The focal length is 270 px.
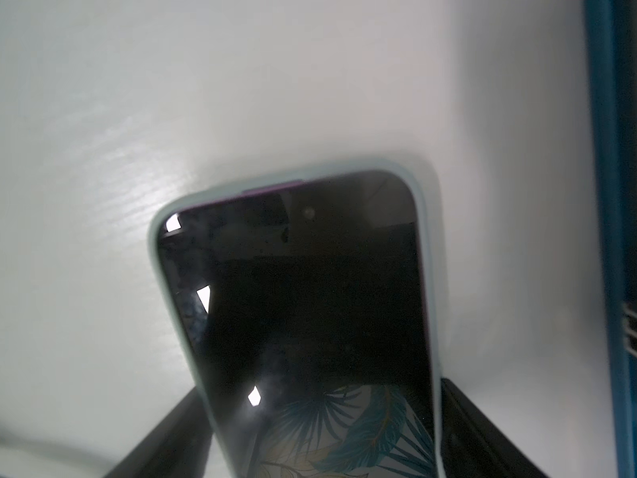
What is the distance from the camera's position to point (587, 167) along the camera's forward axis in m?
0.076

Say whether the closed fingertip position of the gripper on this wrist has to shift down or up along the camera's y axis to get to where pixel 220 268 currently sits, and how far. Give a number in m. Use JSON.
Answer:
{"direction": "up", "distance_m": 0.042}

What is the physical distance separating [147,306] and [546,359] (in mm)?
138

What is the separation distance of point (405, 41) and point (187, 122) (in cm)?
6.0

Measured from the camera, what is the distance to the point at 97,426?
10.2 centimetres

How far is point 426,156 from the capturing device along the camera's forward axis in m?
0.075

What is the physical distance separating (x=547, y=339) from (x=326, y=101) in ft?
0.340

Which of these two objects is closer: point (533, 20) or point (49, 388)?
point (533, 20)

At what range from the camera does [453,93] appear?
0.071 meters

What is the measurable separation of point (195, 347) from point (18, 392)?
0.077 metres

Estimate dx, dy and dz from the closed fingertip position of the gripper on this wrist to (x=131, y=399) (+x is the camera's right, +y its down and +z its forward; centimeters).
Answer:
(-7.0, 0.5, 0.4)

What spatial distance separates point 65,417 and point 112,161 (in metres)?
0.093

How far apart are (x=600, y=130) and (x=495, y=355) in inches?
2.80

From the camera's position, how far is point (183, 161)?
0.251ft

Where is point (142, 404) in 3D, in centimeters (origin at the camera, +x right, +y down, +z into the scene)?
(-6.5, 5.7, 10.0)

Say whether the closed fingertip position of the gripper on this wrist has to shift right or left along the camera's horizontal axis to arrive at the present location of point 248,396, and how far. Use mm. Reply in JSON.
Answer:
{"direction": "left", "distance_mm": 23}

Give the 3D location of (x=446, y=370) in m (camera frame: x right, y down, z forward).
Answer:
(0.046, 0.044, 0.095)

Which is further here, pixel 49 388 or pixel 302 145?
pixel 49 388

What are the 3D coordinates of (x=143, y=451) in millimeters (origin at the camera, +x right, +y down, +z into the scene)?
(-41, 47, 64)

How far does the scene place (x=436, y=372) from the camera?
0.298ft

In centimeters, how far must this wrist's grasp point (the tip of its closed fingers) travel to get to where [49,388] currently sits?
9.8

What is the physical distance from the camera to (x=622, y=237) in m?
0.076

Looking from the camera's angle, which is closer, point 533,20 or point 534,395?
point 533,20

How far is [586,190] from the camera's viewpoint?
0.078m

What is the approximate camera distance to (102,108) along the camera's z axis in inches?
2.87
